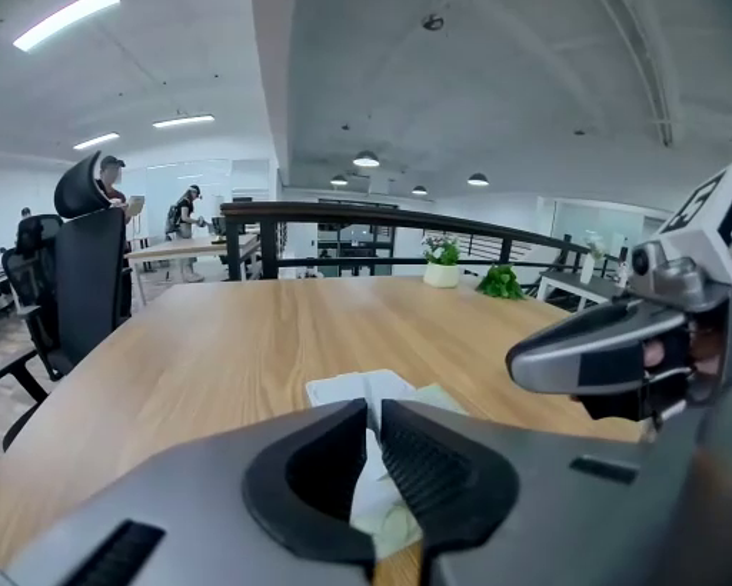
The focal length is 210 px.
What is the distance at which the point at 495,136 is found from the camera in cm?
392.2

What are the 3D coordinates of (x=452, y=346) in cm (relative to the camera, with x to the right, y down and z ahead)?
(15.7, 9.8, 37.1)

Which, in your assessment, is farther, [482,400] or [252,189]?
[252,189]

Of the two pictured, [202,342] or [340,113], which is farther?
[340,113]

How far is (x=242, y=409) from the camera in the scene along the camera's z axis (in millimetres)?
211

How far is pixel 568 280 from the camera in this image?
4.149 ft

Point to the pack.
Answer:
[376, 485]

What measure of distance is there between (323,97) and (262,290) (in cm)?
462.4

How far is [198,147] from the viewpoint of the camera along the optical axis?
352.9 cm

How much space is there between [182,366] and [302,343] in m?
0.193

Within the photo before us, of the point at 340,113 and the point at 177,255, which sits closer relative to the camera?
the point at 177,255

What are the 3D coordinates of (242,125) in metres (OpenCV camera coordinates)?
(-2.635, -3.566, 3.560)

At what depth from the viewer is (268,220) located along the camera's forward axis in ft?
2.605

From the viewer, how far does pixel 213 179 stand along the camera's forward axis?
13.231ft

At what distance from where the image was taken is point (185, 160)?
355.2 cm

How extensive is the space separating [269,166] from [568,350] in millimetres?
5689

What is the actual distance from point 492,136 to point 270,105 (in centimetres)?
484.2

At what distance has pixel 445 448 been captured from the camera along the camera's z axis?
6.6 cm
